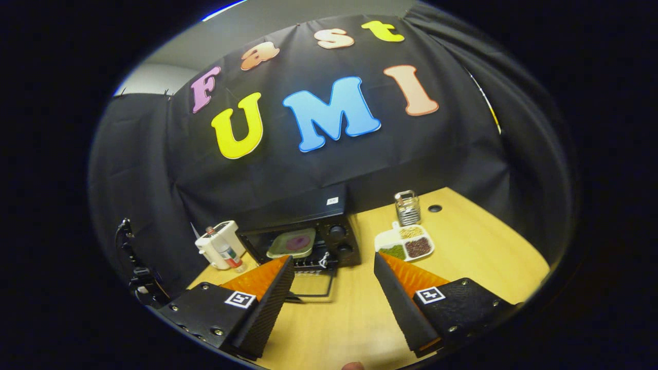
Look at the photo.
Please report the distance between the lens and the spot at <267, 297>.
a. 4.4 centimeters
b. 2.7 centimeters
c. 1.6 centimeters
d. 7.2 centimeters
d.

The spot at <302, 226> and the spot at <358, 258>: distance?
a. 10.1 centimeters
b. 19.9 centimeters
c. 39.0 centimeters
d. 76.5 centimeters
b.

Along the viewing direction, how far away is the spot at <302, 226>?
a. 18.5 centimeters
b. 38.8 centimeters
b.

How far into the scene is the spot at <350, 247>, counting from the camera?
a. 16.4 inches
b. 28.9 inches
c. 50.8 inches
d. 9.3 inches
a.

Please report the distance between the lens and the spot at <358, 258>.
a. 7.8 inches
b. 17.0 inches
b.

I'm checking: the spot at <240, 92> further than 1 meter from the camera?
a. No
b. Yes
a.

